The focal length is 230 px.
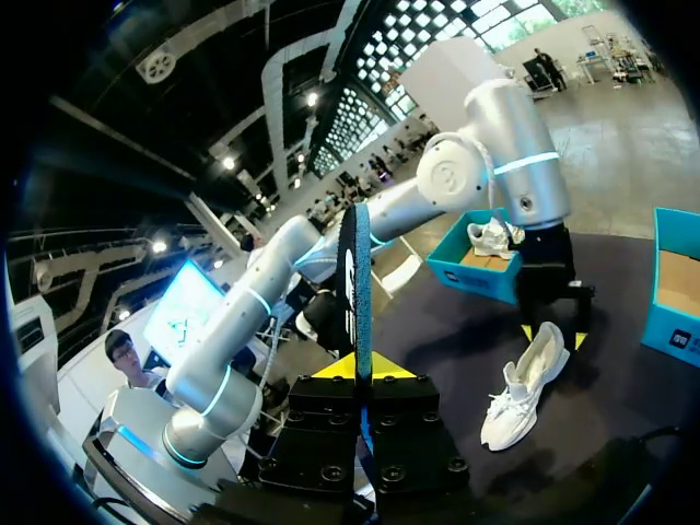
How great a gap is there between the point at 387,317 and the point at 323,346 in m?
0.94

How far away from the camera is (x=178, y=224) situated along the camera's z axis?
520.1cm

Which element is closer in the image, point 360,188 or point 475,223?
point 475,223

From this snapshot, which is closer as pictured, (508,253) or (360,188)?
(508,253)

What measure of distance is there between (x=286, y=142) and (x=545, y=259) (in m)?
8.50

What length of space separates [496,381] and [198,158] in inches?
274.72

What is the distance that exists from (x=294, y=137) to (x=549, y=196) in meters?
8.55

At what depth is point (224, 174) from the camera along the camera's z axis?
228.43 inches

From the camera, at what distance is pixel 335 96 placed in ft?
20.92

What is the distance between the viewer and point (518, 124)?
0.18 m

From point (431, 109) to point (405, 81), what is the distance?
109.8 centimetres

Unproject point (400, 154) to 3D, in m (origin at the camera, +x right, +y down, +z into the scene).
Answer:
(1.213, -3.897, 7.117)

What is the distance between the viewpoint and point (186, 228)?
5531 millimetres

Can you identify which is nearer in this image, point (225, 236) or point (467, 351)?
point (467, 351)

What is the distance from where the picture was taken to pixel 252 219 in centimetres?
705.4

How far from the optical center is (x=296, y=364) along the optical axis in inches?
120.77

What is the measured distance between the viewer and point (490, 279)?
1.911 ft

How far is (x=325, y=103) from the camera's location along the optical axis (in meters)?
6.42

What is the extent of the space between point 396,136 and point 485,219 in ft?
24.44

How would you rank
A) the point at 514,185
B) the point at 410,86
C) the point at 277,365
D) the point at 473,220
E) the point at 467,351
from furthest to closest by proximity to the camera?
the point at 410,86
the point at 277,365
the point at 473,220
the point at 467,351
the point at 514,185

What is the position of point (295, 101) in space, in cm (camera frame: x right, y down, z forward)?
(-211.3, -510.6, 541.2)

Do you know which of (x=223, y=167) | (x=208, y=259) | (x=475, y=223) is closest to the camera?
(x=475, y=223)

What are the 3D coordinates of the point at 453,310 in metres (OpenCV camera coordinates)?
(0.307, 0.143, 0.753)
